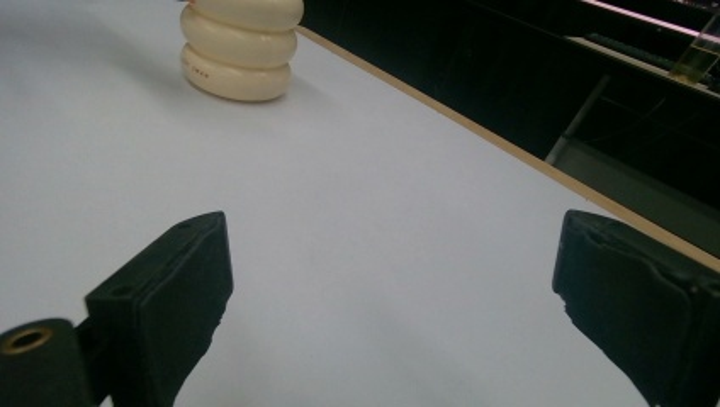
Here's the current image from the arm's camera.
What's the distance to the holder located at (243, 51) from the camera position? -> 31.2 centimeters
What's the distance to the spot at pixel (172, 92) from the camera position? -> 32.2 centimeters
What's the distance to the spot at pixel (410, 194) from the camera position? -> 30.0 centimeters
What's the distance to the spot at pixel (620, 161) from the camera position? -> 148.6 centimeters
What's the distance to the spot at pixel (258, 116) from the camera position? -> 33.2 centimeters
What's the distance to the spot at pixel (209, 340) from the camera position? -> 8.1 centimeters
